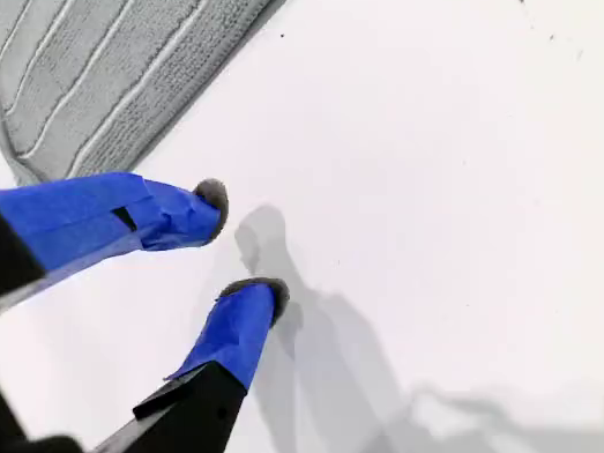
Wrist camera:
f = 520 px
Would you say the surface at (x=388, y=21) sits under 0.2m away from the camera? yes
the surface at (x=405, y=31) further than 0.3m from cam no
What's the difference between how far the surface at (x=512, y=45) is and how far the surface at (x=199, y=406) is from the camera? 0.030m
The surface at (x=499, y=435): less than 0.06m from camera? no
